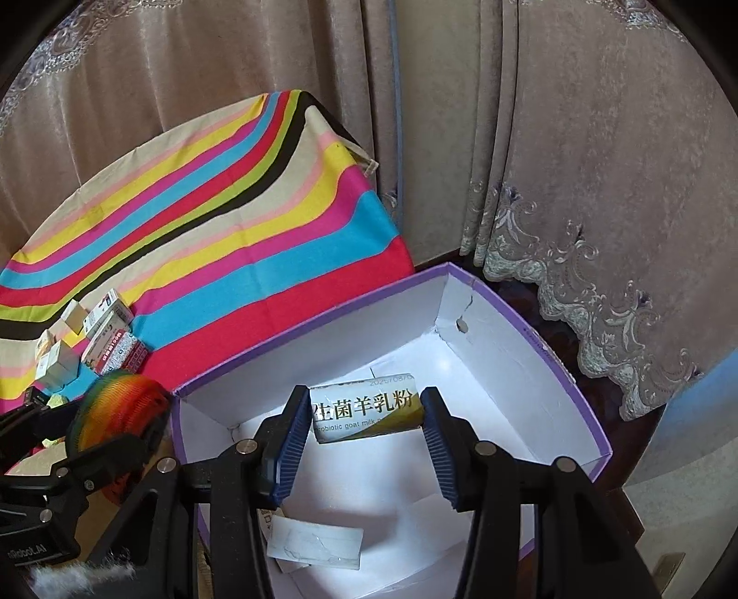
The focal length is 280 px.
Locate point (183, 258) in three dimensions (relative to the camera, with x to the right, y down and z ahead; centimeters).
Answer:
(-25.4, -8.6, 33.9)

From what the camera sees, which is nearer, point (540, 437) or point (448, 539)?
point (448, 539)

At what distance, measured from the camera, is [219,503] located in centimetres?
5.3

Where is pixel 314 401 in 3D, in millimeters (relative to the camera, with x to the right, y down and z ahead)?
(-20, 34, 112)

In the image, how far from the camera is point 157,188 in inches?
18.23

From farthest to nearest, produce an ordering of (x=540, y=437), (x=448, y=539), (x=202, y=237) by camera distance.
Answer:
(x=202, y=237)
(x=540, y=437)
(x=448, y=539)

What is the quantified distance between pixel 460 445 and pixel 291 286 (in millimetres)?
238

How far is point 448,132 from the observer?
669 mm

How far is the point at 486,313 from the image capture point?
26.2 cm

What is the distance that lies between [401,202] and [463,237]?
38.9cm

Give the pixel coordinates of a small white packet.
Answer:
(316, 543)

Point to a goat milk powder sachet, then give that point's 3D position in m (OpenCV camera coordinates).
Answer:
(366,407), at (0.001, 0.035, 0.109)

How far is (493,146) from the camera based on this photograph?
69.0cm

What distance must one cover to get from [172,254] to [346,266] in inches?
11.05

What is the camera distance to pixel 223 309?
0.27m

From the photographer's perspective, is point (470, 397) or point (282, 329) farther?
point (470, 397)

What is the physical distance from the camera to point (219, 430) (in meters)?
0.27

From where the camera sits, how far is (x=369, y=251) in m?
0.30

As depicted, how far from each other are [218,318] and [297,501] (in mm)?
204
